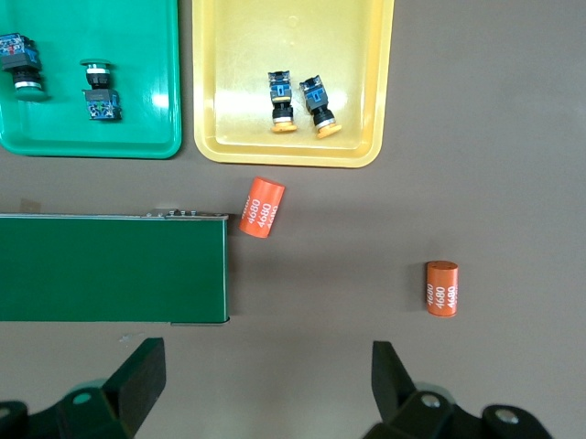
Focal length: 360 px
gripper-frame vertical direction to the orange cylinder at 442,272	down
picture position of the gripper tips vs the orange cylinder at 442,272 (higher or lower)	lower
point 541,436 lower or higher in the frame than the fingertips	lower
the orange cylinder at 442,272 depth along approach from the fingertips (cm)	37.2
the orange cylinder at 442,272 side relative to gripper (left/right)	right
